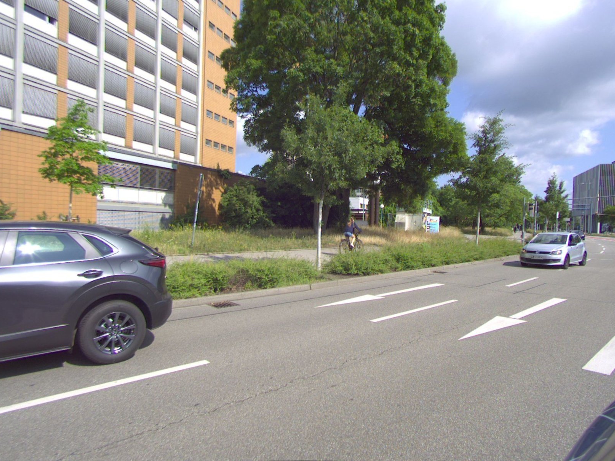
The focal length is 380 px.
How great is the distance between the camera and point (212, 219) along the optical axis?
2956cm

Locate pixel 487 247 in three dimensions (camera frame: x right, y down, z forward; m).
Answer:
(8.21, 0.76, 17.46)

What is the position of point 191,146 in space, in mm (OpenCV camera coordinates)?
(-14148, -9836, 46196)

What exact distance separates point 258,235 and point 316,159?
38.2 feet

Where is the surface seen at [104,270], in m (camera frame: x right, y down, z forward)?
(-2.21, 0.42, 4.14)

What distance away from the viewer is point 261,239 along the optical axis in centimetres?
1960

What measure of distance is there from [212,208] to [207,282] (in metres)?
22.1

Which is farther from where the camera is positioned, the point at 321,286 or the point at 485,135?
the point at 485,135

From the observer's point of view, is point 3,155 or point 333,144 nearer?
point 333,144

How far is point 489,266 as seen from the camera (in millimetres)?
15227

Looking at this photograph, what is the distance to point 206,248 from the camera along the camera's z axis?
15.5 metres

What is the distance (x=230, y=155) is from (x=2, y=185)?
37326mm

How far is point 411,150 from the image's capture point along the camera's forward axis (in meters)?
23.6

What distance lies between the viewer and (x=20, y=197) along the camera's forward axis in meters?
17.5

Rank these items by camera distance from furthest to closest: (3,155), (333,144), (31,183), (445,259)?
(31,183) > (3,155) > (445,259) > (333,144)

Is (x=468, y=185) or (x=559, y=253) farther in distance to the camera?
(x=468, y=185)

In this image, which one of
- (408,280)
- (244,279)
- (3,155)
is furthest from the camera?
(3,155)

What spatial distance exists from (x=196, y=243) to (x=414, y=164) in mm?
15457

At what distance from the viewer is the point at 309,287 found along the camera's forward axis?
9421 mm

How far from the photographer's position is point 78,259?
13.2ft

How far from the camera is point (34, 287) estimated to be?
370 cm

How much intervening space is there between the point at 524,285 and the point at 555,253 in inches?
233

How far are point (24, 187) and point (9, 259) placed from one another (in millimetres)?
17569
